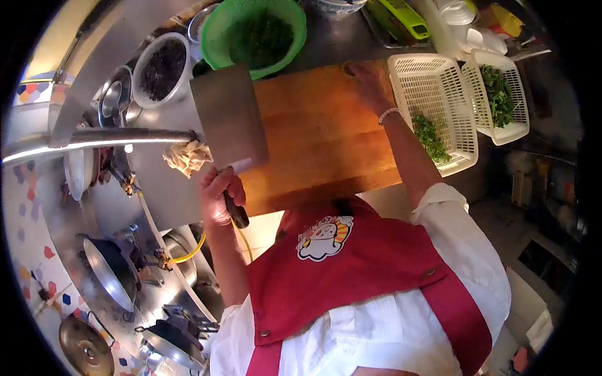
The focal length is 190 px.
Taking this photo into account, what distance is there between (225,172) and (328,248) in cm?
20.4

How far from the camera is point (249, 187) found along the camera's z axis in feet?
1.641

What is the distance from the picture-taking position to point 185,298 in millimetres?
773

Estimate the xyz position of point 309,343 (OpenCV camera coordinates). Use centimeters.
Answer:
(1.3, 14.9, 13.5)

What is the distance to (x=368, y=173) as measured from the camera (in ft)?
1.536

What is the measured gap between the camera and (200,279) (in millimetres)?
940

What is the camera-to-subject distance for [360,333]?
127 millimetres

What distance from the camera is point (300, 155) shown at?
18.93 inches

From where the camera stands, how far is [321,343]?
0.457 ft

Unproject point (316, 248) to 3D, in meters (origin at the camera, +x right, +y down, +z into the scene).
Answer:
(0.029, 0.088, 0.257)

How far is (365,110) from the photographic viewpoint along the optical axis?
44.4 cm

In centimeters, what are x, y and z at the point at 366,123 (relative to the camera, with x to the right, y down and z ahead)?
(17.8, -15.8, 45.0)

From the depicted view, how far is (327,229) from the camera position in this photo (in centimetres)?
28.3

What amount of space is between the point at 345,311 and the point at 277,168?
39.3cm

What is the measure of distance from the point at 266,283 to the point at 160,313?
1.341 metres

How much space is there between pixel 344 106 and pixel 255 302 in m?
0.463
